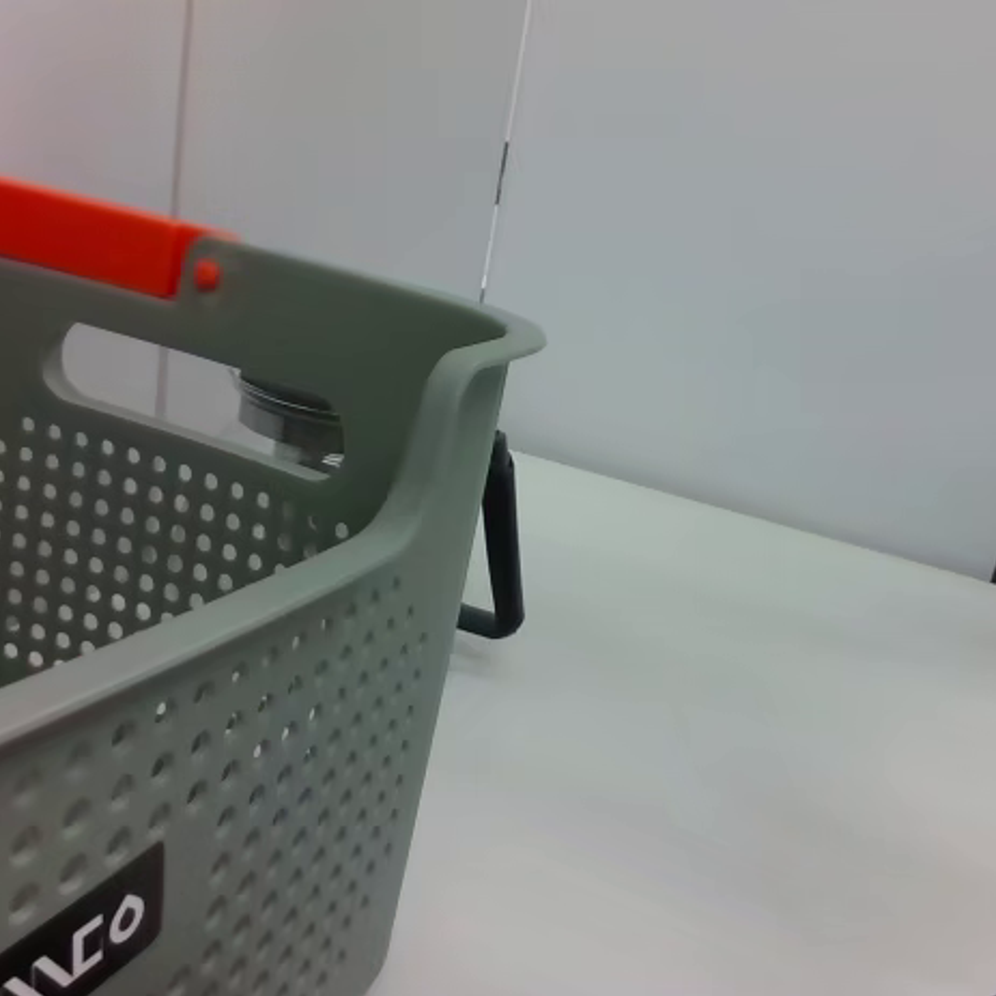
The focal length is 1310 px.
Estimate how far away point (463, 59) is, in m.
0.850
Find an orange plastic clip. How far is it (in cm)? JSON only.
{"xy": [31, 214], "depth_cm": 41.0}
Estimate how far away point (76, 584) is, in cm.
43.6
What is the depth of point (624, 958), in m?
0.413
